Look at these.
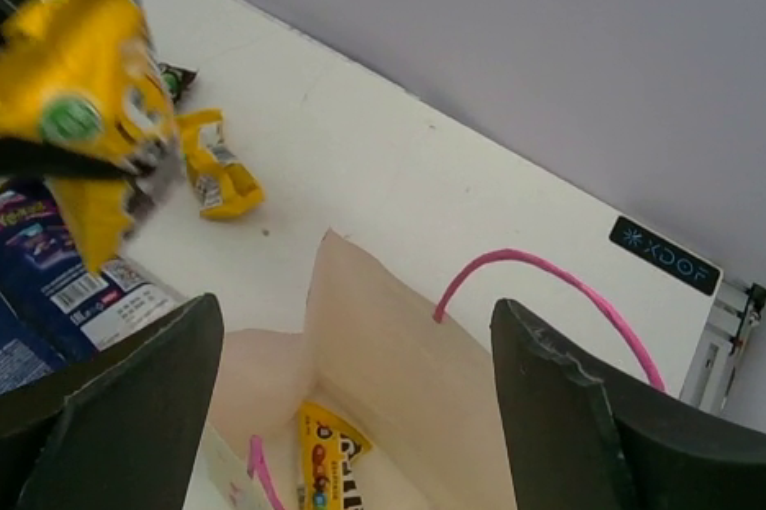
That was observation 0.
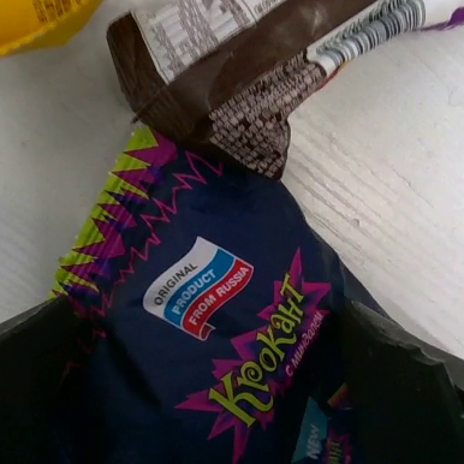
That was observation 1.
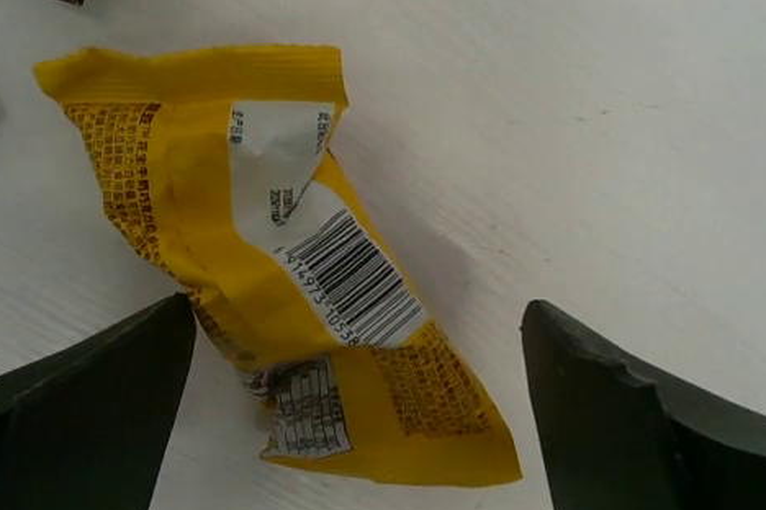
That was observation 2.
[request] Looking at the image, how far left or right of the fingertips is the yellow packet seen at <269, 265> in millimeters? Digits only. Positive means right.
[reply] -17
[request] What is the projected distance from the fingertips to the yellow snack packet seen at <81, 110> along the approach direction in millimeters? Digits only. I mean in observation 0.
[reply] 54
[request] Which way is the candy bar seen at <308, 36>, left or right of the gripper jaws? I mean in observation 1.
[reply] right
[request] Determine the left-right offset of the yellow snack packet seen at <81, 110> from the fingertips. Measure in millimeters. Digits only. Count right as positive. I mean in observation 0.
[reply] -76
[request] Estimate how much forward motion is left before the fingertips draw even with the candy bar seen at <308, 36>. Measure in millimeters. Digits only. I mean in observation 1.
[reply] 24
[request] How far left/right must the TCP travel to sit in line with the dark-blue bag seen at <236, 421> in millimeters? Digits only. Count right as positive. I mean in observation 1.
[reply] 9
